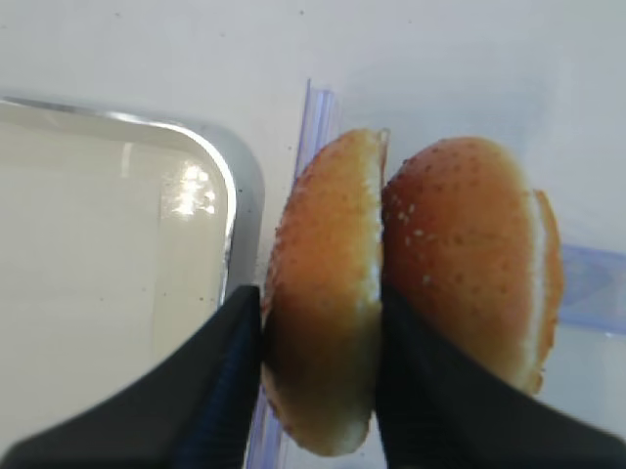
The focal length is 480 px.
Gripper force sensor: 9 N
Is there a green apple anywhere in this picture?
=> No, there is no green apple in view.
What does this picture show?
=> It shows two orange-brown, food-like pieces between dark gripper fingers, next to a pale, shallow container with a shiny rim.
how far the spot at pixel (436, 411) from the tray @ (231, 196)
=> Going straight from the spot at pixel (436, 411) to the tray @ (231, 196) covers 128 millimeters.
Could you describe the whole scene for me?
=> Two rounded orange-brown pieces that look like bread or fruit wedges sit side by side on a pale surface, with dark, blurry gripper fingers reaching in from the bottom. To the left is part of a cream-coloured container with a shiny rim and a bright reflection. Translucent purplish strips run beside and behind the pieces.
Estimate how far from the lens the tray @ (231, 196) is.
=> Relative to the camera, the tray @ (231, 196) sits at a depth of 180 millimeters.
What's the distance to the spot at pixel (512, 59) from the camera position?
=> From the lens, the spot at pixel (512, 59) is about 191 millimeters away.
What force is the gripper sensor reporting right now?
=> The gripper force sensor reads 9 N.
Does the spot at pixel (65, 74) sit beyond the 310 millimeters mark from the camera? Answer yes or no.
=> no
